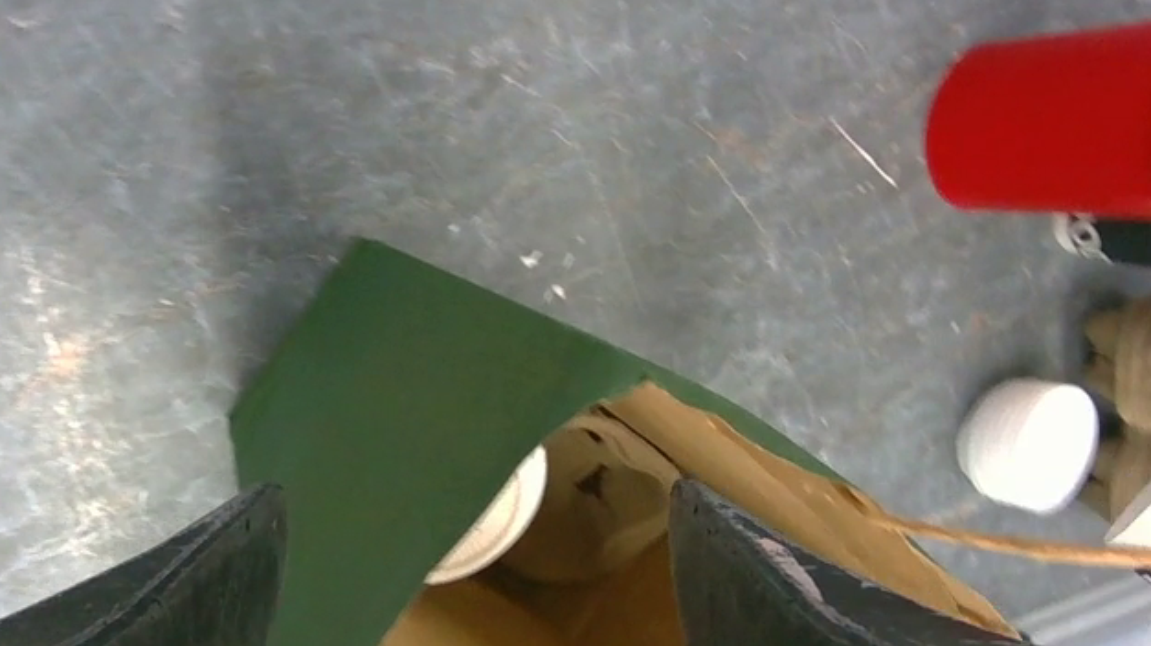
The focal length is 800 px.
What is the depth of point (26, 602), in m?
0.38
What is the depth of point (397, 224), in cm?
39.7
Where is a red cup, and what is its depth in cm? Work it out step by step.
Location: (1058, 123)
Edge pixels: (1087, 32), (1087, 211)
Size in the image = 211 − 32 = 179 px
Actual size ≈ 9.6 cm
Distance = focal length × actual size ÷ size in the image = 800 × 9.6 ÷ 179 = 42.9 cm
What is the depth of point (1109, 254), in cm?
53.9
